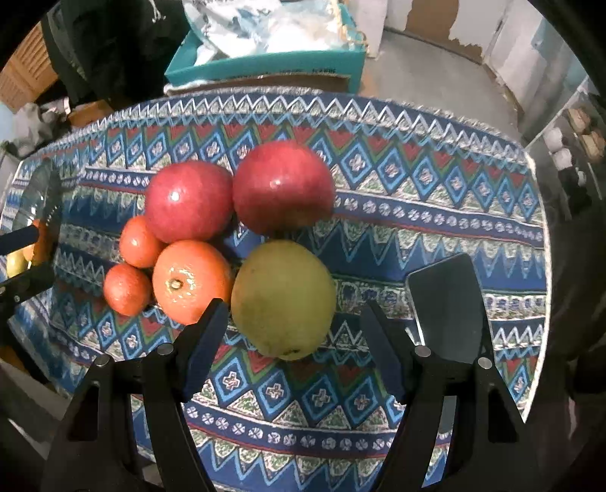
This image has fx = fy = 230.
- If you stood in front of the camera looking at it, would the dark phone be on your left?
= yes
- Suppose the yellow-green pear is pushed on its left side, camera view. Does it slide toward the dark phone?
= yes
